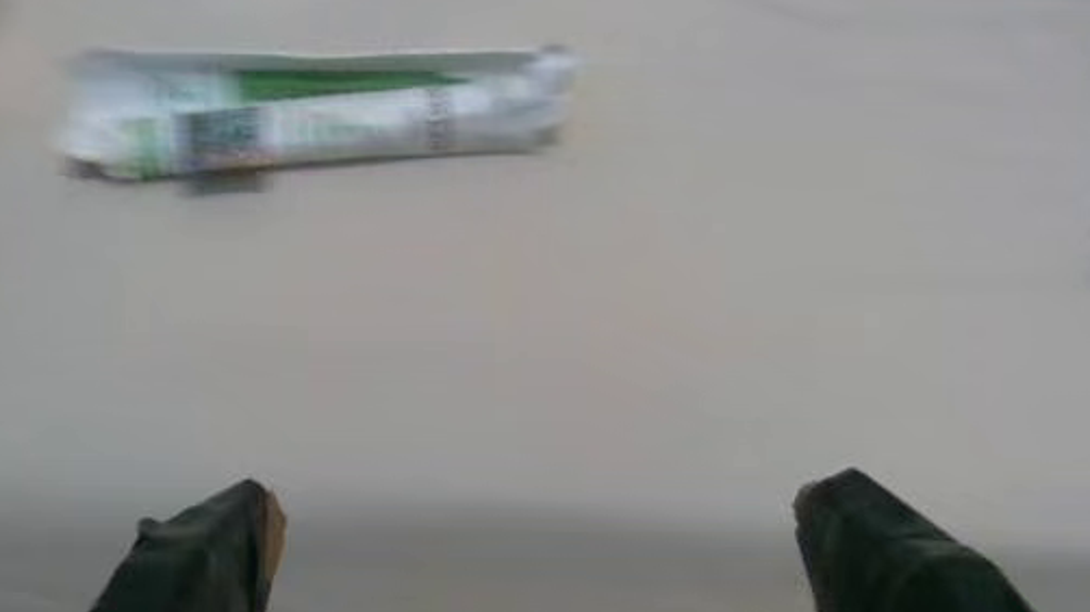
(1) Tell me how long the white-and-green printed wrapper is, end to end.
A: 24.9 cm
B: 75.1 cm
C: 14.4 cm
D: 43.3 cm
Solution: C: 14.4 cm
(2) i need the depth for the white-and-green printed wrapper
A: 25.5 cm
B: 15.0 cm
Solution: A: 25.5 cm
